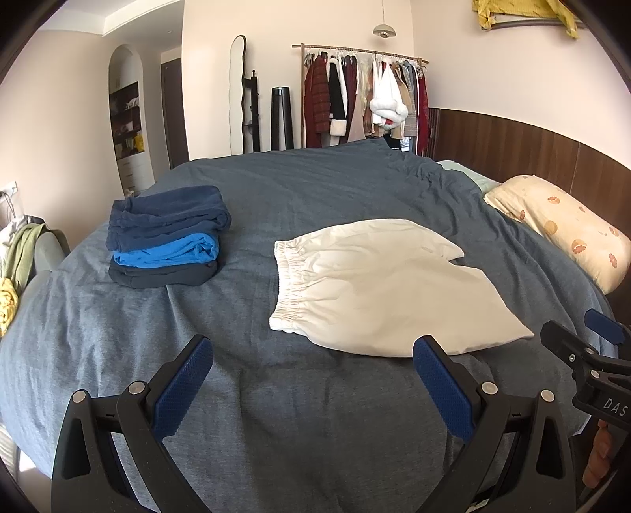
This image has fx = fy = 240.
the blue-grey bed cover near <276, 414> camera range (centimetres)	21.4
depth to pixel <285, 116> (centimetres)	162.8
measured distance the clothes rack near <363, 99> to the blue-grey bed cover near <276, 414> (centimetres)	177.2
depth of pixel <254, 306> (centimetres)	36.7
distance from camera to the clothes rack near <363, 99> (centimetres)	134.6
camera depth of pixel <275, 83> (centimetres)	152.1
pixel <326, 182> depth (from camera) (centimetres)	88.7
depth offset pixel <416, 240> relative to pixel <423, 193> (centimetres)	-29.1
